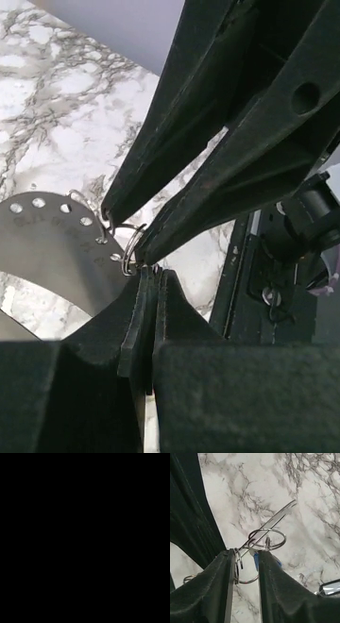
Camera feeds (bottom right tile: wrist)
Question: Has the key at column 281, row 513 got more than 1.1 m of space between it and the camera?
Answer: no

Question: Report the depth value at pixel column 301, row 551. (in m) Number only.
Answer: 0.428

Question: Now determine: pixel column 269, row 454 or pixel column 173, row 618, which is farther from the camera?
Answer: pixel column 269, row 454

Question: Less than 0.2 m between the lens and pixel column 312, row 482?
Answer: no

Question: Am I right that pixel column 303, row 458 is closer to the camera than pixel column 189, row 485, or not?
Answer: no

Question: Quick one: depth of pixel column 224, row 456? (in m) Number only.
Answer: 0.525

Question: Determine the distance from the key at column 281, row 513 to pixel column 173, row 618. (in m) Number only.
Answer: 0.425

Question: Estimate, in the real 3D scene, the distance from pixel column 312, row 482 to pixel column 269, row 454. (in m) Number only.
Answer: 0.114

